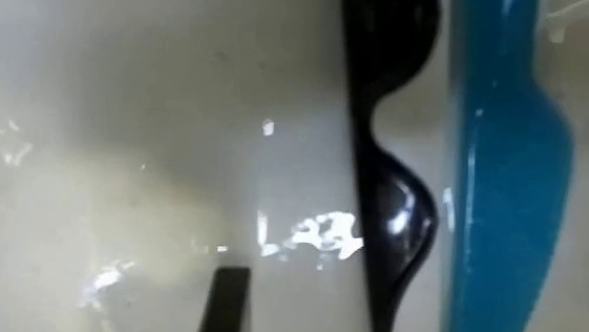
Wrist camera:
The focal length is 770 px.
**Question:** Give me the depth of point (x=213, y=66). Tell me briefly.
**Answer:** In camera coordinates, point (x=213, y=66) has a depth of 149 millimetres.

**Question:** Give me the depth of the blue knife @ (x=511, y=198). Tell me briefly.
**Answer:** In camera coordinates, the blue knife @ (x=511, y=198) has a depth of 132 millimetres.

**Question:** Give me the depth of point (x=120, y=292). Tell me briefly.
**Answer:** In camera coordinates, point (x=120, y=292) has a depth of 170 millimetres.

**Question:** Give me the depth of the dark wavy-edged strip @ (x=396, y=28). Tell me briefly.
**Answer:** In camera coordinates, the dark wavy-edged strip @ (x=396, y=28) has a depth of 144 millimetres.

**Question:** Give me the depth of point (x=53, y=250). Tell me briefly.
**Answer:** In camera coordinates, point (x=53, y=250) has a depth of 163 millimetres.

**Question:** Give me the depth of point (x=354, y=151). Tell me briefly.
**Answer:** In camera coordinates, point (x=354, y=151) has a depth of 156 millimetres.

